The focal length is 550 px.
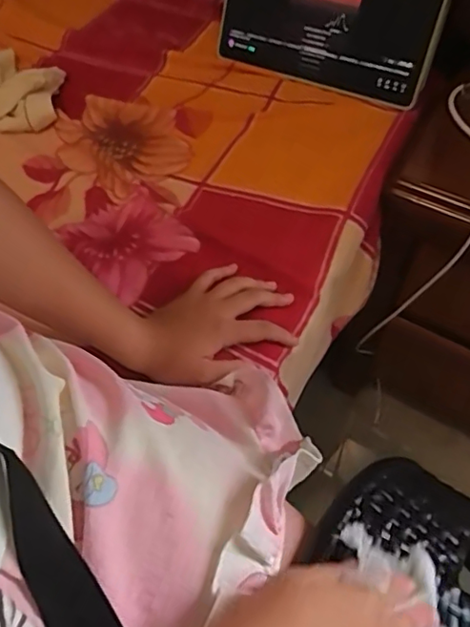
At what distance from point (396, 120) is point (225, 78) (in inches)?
9.13

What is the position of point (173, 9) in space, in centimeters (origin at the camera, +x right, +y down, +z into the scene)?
(-9.4, -46.8, 79.3)

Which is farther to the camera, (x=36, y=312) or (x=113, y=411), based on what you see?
(x=36, y=312)

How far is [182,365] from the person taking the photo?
1.526 ft

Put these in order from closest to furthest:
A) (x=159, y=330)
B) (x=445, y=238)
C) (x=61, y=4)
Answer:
(x=159, y=330)
(x=445, y=238)
(x=61, y=4)

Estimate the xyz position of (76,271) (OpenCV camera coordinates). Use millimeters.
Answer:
(-121, -33, 421)

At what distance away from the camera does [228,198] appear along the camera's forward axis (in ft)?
1.927

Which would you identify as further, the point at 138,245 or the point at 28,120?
the point at 28,120

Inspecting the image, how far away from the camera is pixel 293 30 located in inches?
26.64

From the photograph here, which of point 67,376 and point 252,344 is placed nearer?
point 67,376

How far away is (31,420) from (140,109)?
458 millimetres

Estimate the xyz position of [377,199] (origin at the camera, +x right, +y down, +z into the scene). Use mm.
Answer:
(161, -131, 620)

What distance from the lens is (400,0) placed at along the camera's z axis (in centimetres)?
59.9

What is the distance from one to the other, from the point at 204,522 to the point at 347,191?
40.6cm

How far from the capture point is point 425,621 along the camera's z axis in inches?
13.78

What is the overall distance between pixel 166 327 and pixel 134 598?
0.675 feet

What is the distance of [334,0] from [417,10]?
0.334 ft

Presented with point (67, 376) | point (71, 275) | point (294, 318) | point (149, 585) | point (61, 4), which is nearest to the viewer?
point (149, 585)

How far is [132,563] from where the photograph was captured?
32.1 cm

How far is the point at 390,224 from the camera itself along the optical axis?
2.109 ft

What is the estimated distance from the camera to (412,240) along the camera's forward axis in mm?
651

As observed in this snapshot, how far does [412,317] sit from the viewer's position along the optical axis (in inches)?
29.29

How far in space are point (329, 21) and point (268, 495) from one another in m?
0.565
